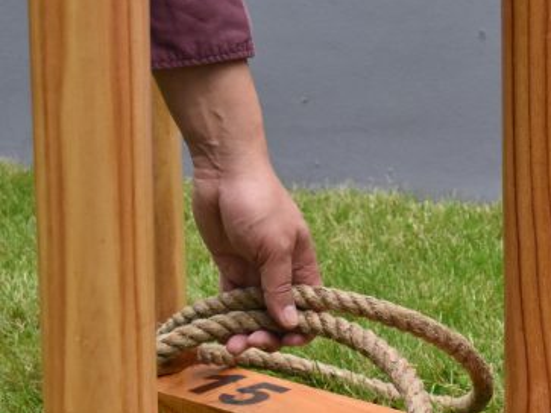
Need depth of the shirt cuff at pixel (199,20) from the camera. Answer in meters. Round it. 1.9 m.
